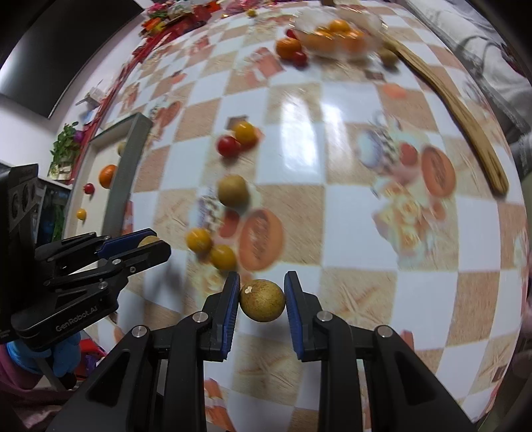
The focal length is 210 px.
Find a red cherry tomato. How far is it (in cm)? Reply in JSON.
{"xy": [228, 146], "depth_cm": 18.5}
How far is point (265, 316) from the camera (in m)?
0.106
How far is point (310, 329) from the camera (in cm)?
7.3
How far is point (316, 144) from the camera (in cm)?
17.1
